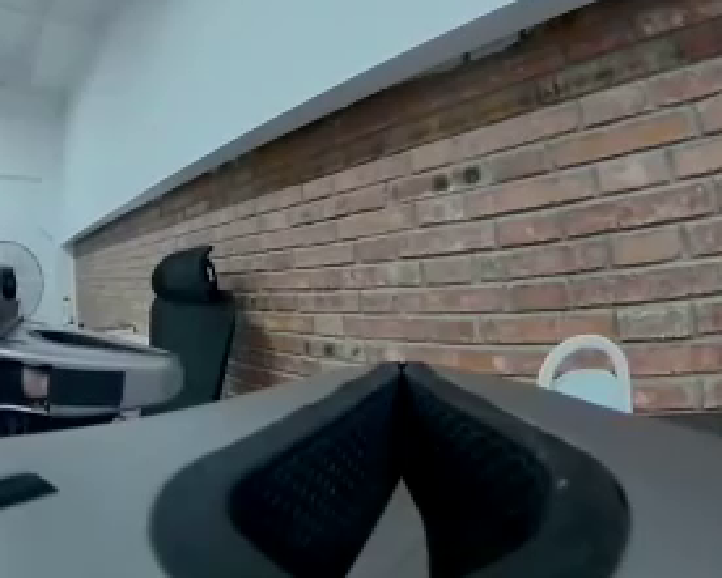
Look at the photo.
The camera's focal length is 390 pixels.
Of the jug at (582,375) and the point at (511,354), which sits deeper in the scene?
The point at (511,354).
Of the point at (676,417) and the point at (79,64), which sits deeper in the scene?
The point at (79,64).
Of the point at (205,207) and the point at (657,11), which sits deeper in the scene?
The point at (205,207).
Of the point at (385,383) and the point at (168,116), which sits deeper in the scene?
The point at (168,116).
